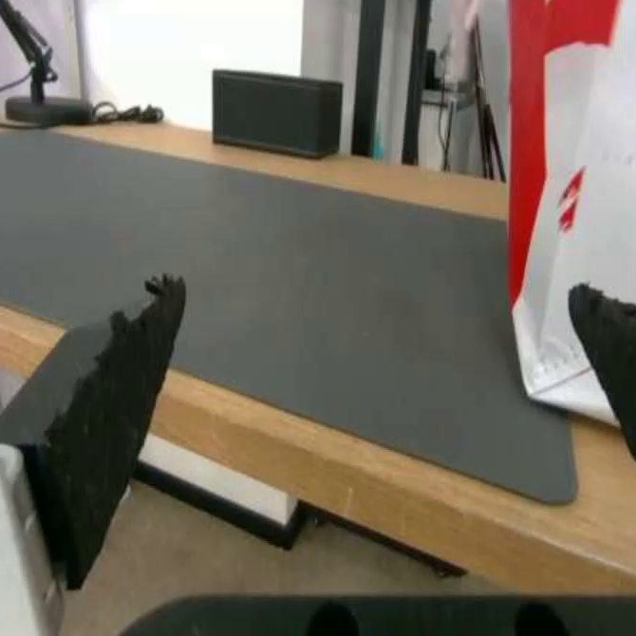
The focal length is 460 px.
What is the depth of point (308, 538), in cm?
125.9
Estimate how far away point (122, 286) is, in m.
0.351
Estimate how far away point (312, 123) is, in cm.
76.3
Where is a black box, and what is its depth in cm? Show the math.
Pixel: (289, 115)
Endpoints: (212, 106), (340, 121)
Apparent size = √((340 - 212)² + (121 - 106)²) = 129 px
Physical size ≈ 22.4 cm
Distance = focal length · physical size / apparent size = 460 · 22.4 / 129 = 79.9 cm
